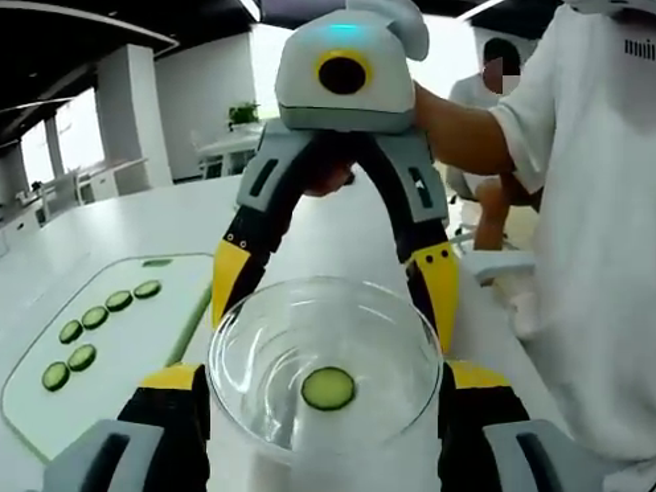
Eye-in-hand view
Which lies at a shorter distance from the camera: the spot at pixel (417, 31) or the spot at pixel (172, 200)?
spot at pixel (417, 31)
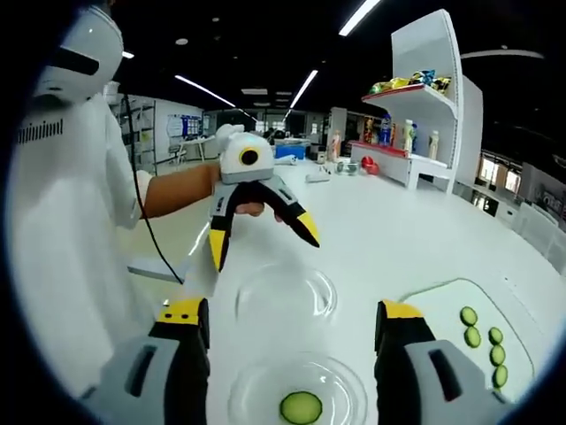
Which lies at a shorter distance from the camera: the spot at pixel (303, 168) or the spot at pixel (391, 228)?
spot at pixel (391, 228)
